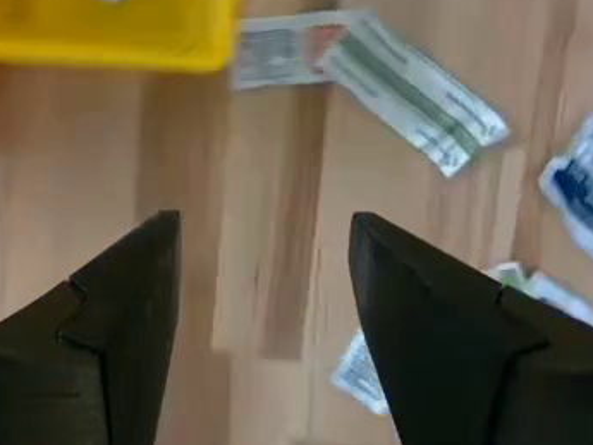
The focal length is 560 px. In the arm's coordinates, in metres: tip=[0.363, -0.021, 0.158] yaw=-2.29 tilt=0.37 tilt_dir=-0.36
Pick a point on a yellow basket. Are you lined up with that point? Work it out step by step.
Yellow basket: at (28, 11)
Going straight down, the gripper lands at: (285, 190)
Gap right in the image ≈ -0.116 m
Gap up in the image ≈ 0.083 m
Image right, in the arm's axes = (cos(yaw), sin(yaw)) = (cos(-2.29), sin(-2.29)) = (-0.659, -0.752)
Image up, in the arm's axes = (-sin(yaw), cos(yaw)) = (0.752, -0.659)
Move = gap right · image right + gap up · image up = -0.116 · (-0.659, -0.752) + 0.083 · (0.752, -0.659) = (0.139, 0.033) m
New position = tip + move = (0.363, -0.021) + (0.139, 0.033) = (0.502, 0.012) m
Length of the move = √(0.139² + 0.033²) = 0.143 m
Lined up (within 0.02 m)? 0.143 ≥ 0.02, so no
